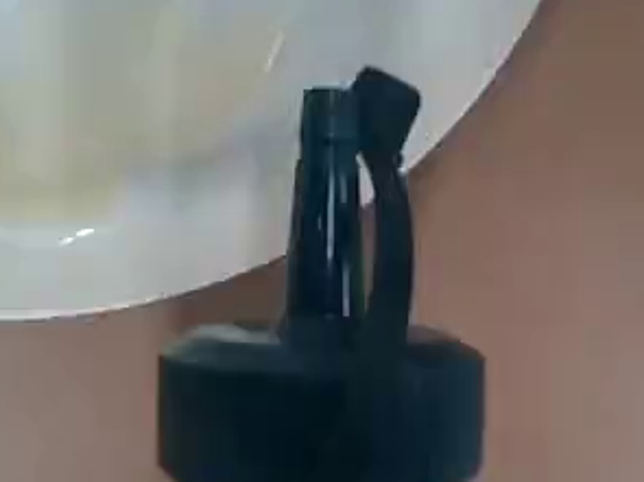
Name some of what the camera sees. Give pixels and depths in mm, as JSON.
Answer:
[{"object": "white IKEA plate", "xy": [5, 64], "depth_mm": 164}]

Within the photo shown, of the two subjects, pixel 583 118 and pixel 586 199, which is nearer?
pixel 583 118

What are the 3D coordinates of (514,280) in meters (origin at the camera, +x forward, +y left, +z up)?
(0.261, -0.060, -0.012)

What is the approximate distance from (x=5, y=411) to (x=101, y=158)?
9.8 centimetres

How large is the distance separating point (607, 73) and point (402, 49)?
0.220 ft

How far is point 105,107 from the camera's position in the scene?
17.5 centimetres

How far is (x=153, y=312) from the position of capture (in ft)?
0.75

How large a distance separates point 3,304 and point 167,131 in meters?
0.05

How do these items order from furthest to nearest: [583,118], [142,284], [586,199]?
[586,199], [583,118], [142,284]

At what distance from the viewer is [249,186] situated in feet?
0.61

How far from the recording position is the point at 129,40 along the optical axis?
16.7cm

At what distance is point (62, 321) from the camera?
0.728 ft

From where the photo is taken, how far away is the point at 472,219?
0.772 feet

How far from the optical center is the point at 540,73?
0.20 metres

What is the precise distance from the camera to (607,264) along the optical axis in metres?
0.27

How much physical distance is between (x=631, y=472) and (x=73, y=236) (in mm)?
323

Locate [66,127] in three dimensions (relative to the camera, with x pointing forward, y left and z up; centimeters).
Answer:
(17.6, 5.1, 2.2)
